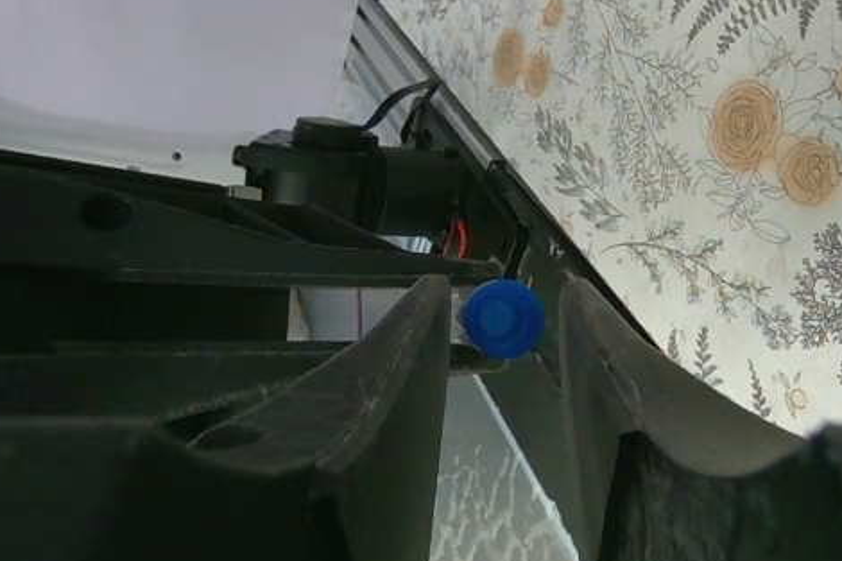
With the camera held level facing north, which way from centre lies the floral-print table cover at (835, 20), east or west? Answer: East.
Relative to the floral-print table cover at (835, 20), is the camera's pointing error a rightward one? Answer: No.
